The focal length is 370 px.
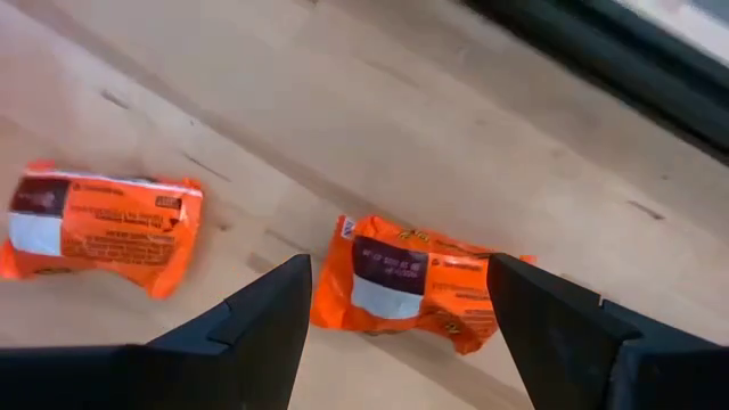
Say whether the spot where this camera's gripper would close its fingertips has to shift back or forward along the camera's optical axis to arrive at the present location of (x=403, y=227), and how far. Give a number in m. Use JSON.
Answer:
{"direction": "forward", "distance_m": 0.046}

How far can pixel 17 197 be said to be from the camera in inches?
5.68

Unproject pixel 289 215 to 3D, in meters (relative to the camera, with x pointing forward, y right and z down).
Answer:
(0.159, -0.036, 0.004)

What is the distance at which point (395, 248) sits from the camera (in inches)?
5.16

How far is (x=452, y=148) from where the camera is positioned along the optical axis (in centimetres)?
15.2

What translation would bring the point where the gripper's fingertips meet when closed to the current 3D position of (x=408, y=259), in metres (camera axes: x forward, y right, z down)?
(0.021, 0.002, 0.000)

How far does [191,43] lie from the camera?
0.156 meters

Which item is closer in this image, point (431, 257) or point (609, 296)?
point (431, 257)

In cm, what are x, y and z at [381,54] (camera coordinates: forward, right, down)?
(15.1, 0.3, -6.2)

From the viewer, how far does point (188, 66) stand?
157 mm

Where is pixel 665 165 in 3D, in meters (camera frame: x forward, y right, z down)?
(0.146, 0.116, -0.016)

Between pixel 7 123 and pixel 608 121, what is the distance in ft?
0.845

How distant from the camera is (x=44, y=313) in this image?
170 millimetres

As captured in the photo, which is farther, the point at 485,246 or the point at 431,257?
the point at 485,246

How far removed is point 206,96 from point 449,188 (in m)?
0.110

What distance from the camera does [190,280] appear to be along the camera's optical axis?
0.164m

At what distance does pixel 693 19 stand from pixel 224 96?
0.590 feet

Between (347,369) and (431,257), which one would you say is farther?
(347,369)

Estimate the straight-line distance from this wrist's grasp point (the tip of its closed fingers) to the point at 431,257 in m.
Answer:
0.024

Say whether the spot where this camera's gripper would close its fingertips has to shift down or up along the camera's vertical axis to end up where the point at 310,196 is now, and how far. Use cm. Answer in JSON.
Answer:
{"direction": "up", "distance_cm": 2.3}

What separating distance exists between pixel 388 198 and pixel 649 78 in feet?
0.350

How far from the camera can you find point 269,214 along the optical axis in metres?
0.159

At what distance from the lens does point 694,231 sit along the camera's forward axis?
147 mm

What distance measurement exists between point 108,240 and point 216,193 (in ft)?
0.142

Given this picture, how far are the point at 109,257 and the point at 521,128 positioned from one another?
0.169 metres
